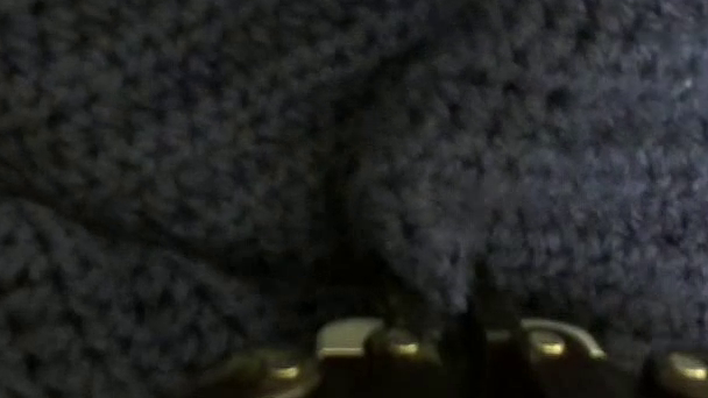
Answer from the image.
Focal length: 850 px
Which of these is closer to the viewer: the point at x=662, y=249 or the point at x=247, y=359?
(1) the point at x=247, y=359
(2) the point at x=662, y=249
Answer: 1
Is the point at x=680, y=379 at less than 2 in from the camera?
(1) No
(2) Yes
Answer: 1
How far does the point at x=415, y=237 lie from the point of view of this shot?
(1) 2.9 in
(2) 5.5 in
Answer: 2
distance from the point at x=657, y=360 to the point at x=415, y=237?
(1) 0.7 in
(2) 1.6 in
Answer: 2
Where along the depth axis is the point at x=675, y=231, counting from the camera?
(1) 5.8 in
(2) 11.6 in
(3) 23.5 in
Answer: 1
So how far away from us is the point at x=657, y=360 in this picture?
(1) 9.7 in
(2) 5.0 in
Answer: 2
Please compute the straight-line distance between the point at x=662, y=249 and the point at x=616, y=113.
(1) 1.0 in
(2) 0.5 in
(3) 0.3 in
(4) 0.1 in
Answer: 1
